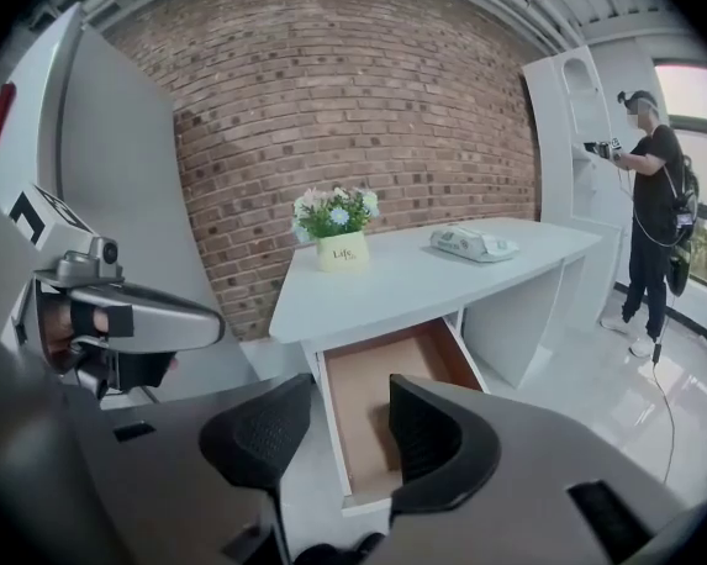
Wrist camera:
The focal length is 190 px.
**Question:** Tell me whether the drawer located at (373, 380) is closer to the camera than point (392, 342). Return a boolean.
**Answer:** true

**Question:** what is distance of point (358, 301) to the camera
Reply in plain English.
**Answer:** From the viewpoint of this photo, point (358, 301) is 28.8 cm away.

**Question:** In this picture, how far from the camera is point (428, 186)? Reply in plain English.
**Answer:** Along the camera's viewing axis, point (428, 186) is 81.7 cm out.

